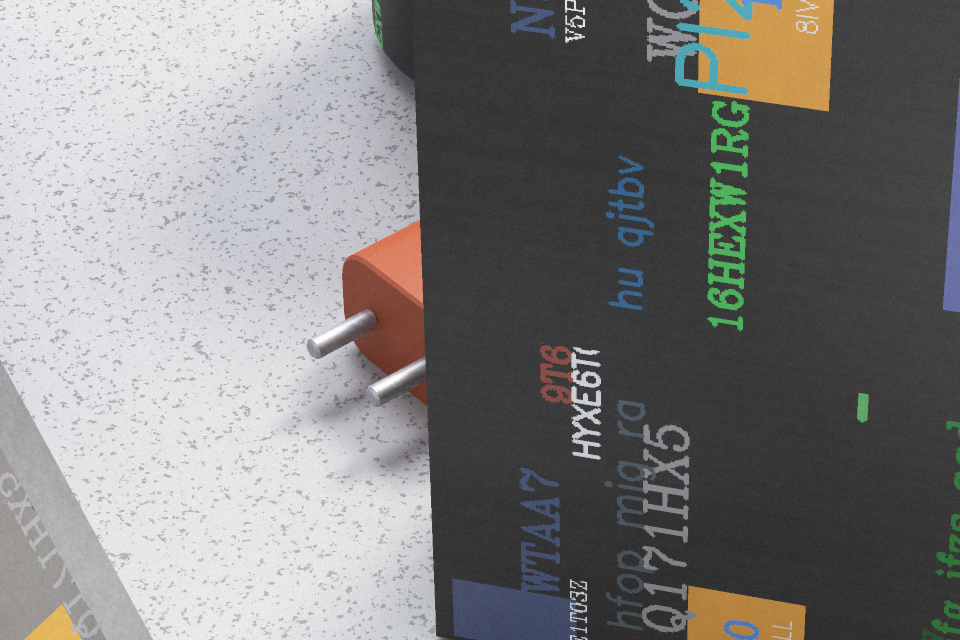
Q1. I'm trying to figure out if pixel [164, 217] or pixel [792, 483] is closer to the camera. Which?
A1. pixel [792, 483]

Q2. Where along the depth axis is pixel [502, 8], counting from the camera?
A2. around 60.9 cm

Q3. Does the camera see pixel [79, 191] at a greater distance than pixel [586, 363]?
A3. yes

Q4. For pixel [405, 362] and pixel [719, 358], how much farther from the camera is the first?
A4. around 11.1 cm

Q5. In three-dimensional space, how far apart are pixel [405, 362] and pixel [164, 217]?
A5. around 7.9 cm

